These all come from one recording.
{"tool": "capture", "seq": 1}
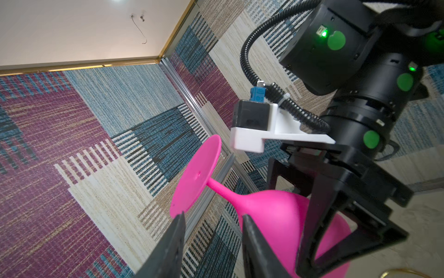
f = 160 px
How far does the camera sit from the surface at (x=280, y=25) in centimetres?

52.1 centimetres

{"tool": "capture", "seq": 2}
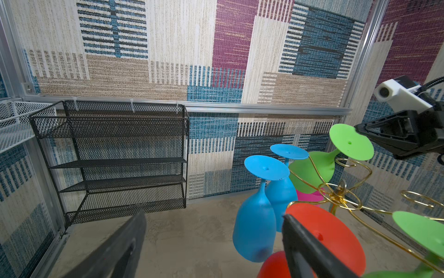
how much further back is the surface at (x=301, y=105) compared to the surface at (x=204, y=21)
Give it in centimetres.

24.0 centimetres

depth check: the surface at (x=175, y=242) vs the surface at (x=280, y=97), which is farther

the surface at (x=280, y=97)

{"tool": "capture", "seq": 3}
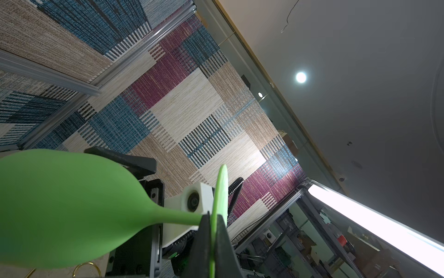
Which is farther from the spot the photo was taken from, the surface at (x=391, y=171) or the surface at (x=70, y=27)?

the surface at (x=391, y=171)

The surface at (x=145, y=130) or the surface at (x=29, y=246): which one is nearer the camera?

the surface at (x=29, y=246)

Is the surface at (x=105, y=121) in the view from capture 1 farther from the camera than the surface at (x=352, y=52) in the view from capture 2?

nope

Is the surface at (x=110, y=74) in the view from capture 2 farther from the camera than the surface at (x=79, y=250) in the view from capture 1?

yep

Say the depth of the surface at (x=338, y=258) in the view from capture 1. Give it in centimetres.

12.1 centimetres

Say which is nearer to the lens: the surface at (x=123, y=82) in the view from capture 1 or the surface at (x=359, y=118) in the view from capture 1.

the surface at (x=359, y=118) in the view from capture 1

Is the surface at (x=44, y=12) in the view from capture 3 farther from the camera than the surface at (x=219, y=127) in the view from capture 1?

nope

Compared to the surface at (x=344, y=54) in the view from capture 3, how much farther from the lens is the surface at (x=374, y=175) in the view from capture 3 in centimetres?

59.4 centimetres

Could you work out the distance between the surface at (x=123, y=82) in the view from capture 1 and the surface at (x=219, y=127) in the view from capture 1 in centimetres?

45.4 centimetres

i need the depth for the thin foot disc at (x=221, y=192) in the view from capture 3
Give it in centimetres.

10.4 centimetres

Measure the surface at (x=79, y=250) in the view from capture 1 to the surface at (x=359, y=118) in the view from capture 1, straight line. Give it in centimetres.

52.4 centimetres

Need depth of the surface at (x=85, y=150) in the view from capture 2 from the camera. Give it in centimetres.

50.0 centimetres

